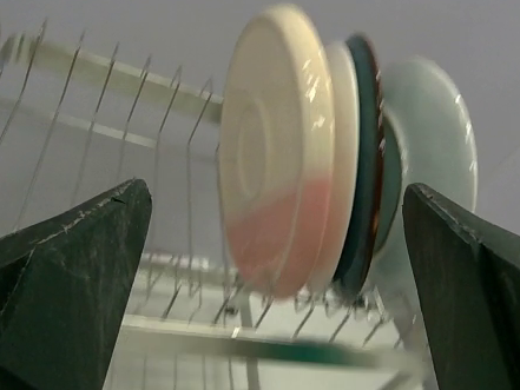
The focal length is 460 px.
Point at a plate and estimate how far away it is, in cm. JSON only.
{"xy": [277, 141], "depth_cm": 28.4}
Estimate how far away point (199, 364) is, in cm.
63.6
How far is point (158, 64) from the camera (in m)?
0.529
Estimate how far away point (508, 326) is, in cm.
7.7
